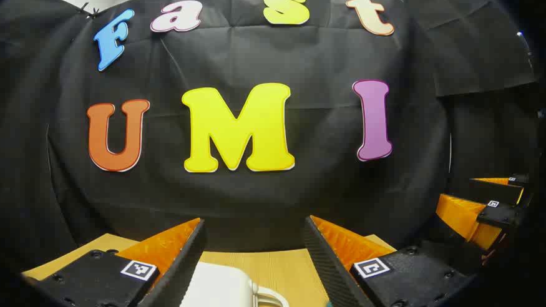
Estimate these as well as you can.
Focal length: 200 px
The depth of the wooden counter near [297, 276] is 46.5cm.
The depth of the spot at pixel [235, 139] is 58.9cm.
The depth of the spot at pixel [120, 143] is 56.3cm.
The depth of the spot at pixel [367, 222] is 66.0cm.
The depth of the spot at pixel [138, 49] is 55.4cm.
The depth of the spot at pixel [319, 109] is 60.7cm.
